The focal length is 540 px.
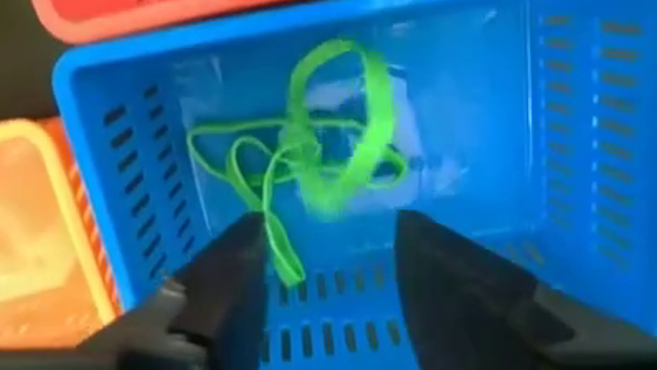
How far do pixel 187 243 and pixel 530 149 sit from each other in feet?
0.42

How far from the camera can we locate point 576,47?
0.17 metres

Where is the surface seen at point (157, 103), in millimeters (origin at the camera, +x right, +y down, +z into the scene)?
(-57, -27, 172)

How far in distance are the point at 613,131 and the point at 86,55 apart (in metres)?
0.15

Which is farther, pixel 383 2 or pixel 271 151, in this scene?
pixel 271 151

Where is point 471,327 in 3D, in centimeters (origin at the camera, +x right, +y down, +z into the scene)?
(1.9, 1.9, 7.6)

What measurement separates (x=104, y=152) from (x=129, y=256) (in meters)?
0.03

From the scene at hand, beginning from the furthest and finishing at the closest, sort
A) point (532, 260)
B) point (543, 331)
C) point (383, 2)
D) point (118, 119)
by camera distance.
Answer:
point (532, 260)
point (118, 119)
point (383, 2)
point (543, 331)

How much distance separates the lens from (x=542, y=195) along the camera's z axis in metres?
0.20

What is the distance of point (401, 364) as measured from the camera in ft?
0.56

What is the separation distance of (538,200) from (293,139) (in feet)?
0.31

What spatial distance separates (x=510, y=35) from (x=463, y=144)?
4.0 centimetres

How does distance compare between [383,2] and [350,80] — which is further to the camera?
[350,80]

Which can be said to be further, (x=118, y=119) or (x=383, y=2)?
(x=118, y=119)

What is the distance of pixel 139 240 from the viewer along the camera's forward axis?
15.4 centimetres

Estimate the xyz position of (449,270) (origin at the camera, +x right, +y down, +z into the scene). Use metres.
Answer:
(0.017, 0.012, 0.081)

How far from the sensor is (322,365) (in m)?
0.17

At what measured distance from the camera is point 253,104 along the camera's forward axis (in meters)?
0.19

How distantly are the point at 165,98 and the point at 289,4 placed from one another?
67mm

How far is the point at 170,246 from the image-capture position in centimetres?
17.5

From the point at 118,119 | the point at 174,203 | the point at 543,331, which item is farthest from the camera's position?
the point at 174,203

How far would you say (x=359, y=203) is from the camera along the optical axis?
204 mm

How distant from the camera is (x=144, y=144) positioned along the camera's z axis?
0.529 ft
